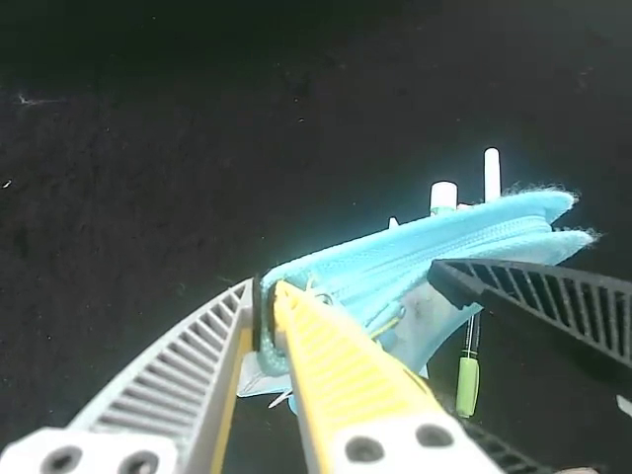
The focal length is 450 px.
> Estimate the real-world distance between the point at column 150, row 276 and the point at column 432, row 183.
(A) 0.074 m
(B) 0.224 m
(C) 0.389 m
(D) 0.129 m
(B)
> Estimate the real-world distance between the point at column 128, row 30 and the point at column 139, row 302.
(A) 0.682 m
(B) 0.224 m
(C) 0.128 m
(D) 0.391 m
(B)
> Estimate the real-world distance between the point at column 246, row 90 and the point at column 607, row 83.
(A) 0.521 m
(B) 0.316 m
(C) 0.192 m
(B)
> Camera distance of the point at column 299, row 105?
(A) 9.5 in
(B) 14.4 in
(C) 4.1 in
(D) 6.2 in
(B)
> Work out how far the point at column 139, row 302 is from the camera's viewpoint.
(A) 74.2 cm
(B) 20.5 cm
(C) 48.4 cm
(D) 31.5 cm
(D)
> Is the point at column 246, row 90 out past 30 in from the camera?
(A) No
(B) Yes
(A)
